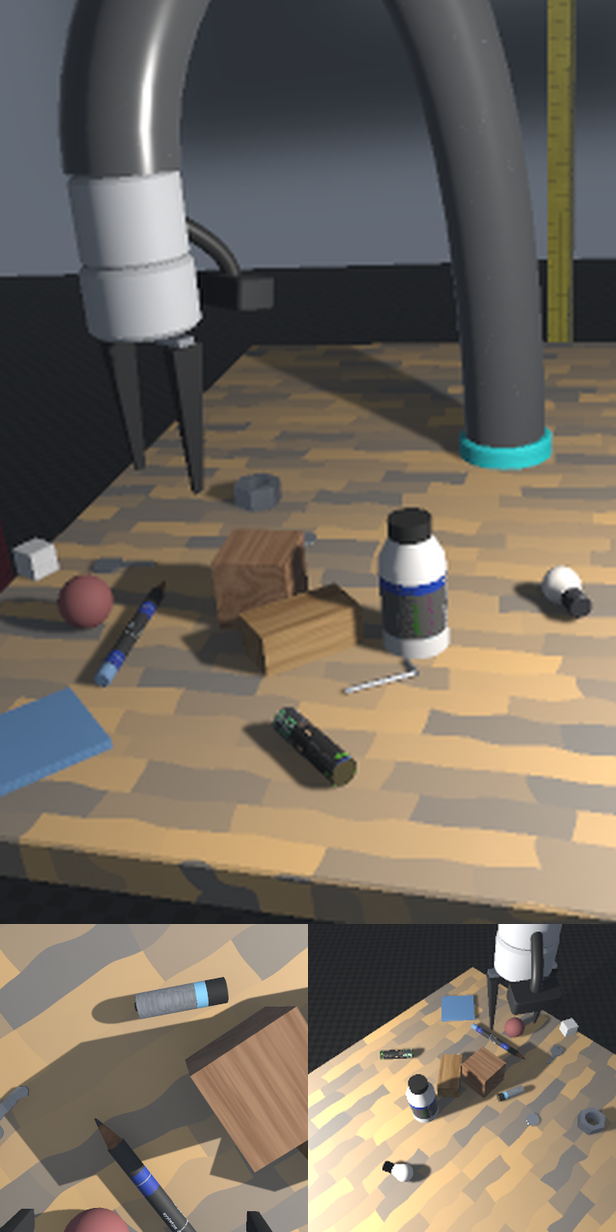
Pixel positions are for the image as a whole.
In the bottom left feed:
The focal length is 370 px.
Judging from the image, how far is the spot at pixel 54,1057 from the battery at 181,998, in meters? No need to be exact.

0.08 m

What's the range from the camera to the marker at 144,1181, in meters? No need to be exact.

0.22 m

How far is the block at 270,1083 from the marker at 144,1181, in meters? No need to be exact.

0.10 m

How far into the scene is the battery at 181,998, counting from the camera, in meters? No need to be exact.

0.20 m

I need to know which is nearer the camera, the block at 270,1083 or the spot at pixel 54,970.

the block at 270,1083

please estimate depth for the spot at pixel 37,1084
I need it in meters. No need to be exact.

0.23 m

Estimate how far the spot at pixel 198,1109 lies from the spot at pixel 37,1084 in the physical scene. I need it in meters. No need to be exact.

0.10 m

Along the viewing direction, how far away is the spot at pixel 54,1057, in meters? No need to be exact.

0.22 m

